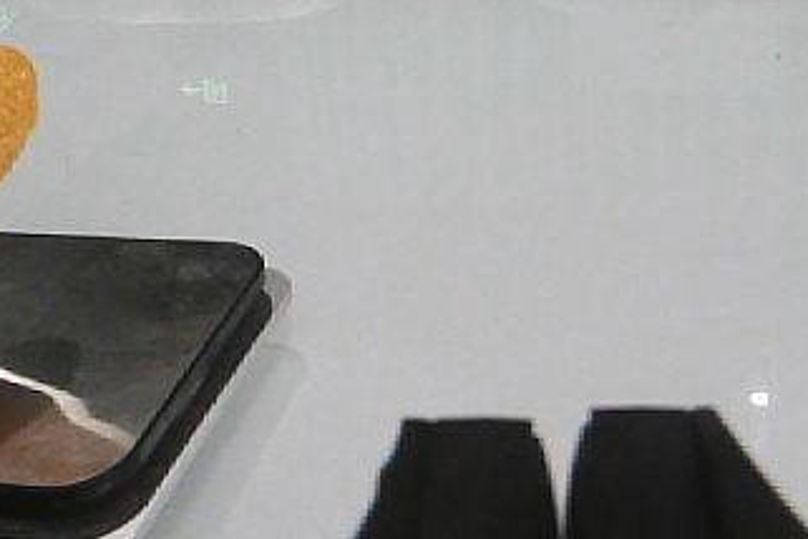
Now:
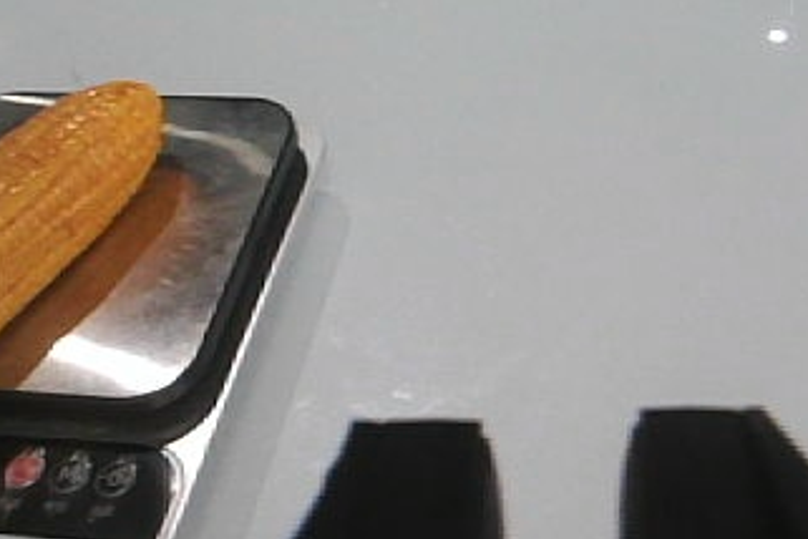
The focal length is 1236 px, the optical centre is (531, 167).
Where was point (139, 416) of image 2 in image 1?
[58, 513]
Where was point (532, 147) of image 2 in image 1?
[500, 316]
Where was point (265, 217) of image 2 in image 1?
[222, 339]
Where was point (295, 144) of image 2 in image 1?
[261, 285]
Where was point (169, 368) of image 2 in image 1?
[98, 463]
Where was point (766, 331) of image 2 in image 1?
hidden
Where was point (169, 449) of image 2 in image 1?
out of view
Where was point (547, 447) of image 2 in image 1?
out of view
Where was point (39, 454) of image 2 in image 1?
out of view
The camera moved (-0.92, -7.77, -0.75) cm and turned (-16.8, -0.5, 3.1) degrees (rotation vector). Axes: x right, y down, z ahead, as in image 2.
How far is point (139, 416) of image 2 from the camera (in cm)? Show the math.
In image 1: (58, 513)
Lens distortion: small
Corrected for the turn = (58, 513) rotated by (16.8, 0.5, -3.1) degrees = (98, 165)
Shift in y = 165 - 416 = -251 px
Pixels from centre = 165 - 167 = -2 px
Depth = (focal length * move down - pixels from centre * move ahead) / shift = (1236 * (-7.77) - (-2) * (-0.75)) / (-251) = (-9603.72 - 1.5) / (-251) = -9605.22 / (-251) = 38.3 cm
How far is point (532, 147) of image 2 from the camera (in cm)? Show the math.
In image 1: (500, 316)
Lens distortion: small
Corrected for the turn = (500, 316) rotated by (16.8, 0.5, -3.1) degrees = (509, -48)
Shift in y = -48 - 147 = -195 px
Pixels from centre = -48 - 167 = -215 px
Depth = (focal length * move down - pixels from centre * move ahead) / shift = (1236 * (-7.77) - (-215) * (-0.75)) / (-195) = (-9603.72 - 161.25) / (-195) = -9764.97 / (-195) = 50.1 cm
